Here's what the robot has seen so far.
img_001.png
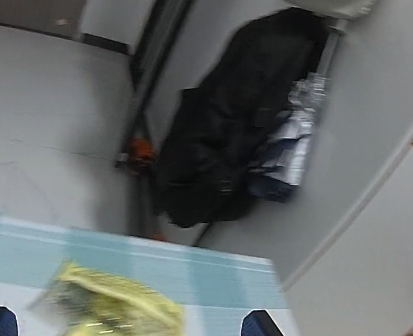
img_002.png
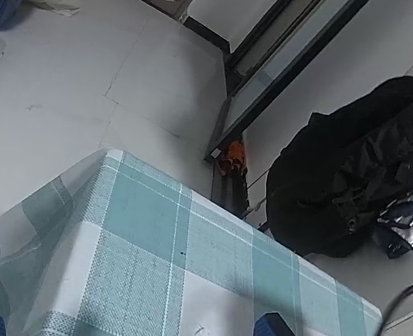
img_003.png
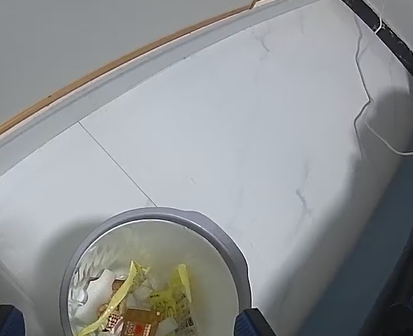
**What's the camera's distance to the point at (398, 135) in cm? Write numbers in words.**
One hundred four centimetres.

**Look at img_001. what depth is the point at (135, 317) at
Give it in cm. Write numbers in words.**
Twenty-nine centimetres.

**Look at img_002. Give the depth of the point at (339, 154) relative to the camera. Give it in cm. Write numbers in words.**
Sixty-one centimetres.

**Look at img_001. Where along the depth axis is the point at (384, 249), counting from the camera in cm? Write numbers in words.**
Fifty-nine centimetres.

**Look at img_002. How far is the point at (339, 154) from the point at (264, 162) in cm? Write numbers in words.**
Fifty-four centimetres.

